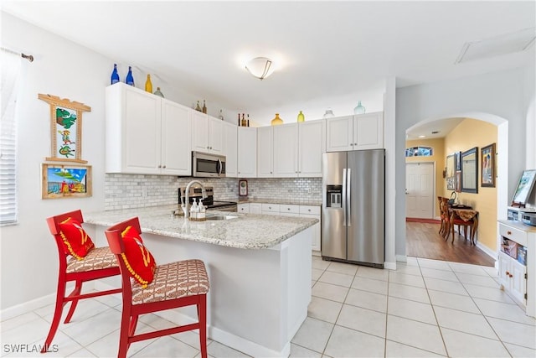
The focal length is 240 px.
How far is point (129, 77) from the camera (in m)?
2.711
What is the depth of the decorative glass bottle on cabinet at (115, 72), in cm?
265.4
